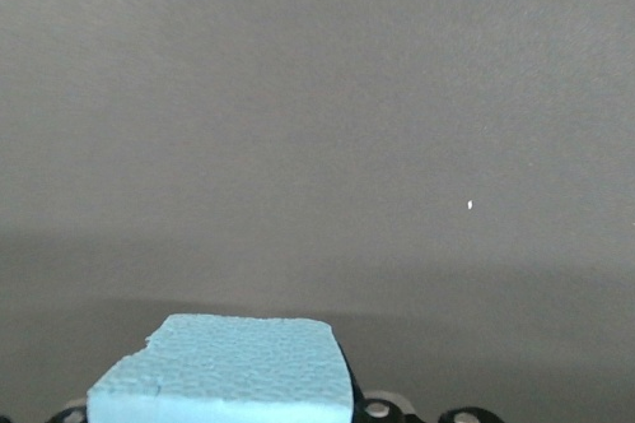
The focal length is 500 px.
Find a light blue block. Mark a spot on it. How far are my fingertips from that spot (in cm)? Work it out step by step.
Where the fingertips would meet: pixel (247, 389), depth ≈ 16.4 cm
Light blue block: pixel (244, 400), depth ≈ 10.1 cm
Forward = object depth - fingertip depth = 10.1 - 16.4 = -6.3 cm
Right of the fingertips ≈ 0.3 cm
Down from the fingertips ≈ -2.2 cm
Straight-line distance = sqrt(forward^2 + right^2 + down^2) = sqrt((-6.3)^2 + 0.3^2 + (-2.2)^2) = 6.7 cm
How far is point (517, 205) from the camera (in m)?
0.217
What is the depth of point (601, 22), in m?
0.205
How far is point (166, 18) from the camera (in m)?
0.211
